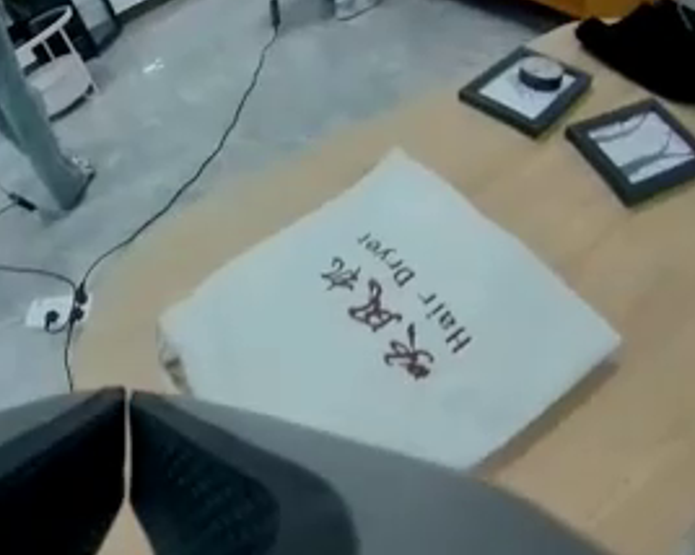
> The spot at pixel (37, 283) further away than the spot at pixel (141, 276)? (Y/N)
Y.
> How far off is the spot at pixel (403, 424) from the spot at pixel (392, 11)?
Straight line: 67 in.
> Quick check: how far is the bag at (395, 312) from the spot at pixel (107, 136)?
~58 in
